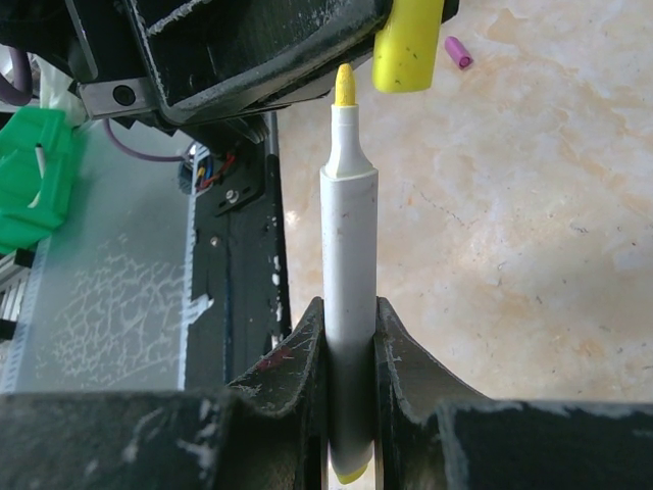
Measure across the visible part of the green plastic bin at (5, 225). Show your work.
Actual size ≈ 26.4 cm
Edge pixels: (3, 253), (48, 109)
Size in the image = sqrt((48 - 3)^2 + (253 - 109)^2) = 151 px
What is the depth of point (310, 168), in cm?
42.3
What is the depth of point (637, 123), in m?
0.27
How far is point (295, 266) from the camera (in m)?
0.39
